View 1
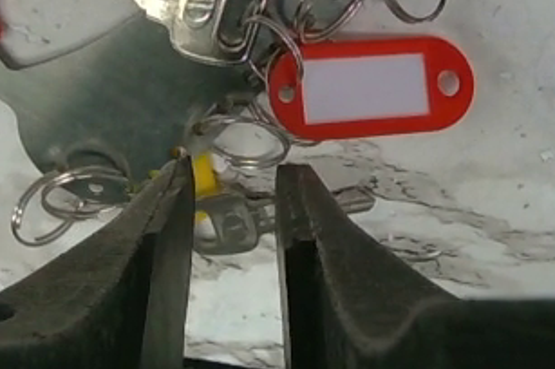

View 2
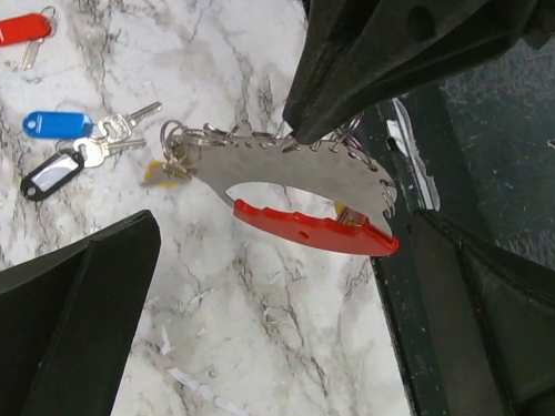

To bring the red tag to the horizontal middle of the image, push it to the right.
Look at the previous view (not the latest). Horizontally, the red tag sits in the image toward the right.
